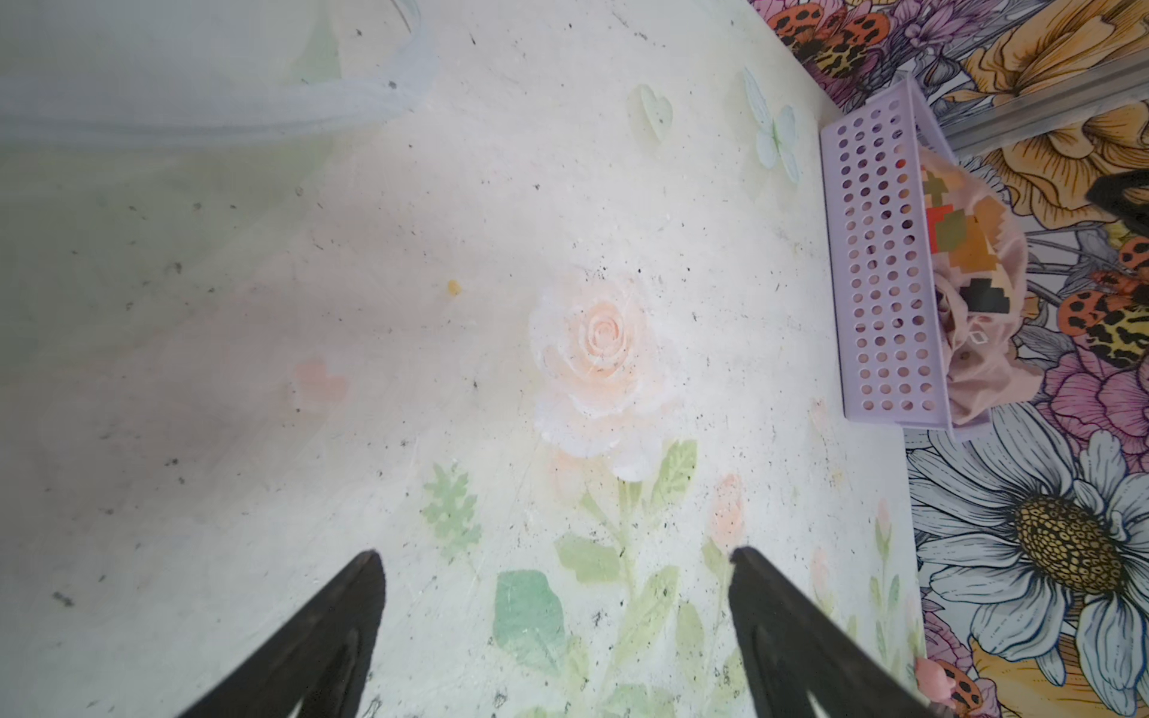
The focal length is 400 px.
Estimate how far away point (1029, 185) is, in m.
0.544
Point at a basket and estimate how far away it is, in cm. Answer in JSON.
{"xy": [871, 166], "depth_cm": 41.4}
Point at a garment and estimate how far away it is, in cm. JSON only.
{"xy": [979, 252], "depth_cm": 36.0}
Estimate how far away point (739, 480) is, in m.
0.286
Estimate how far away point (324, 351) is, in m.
0.137
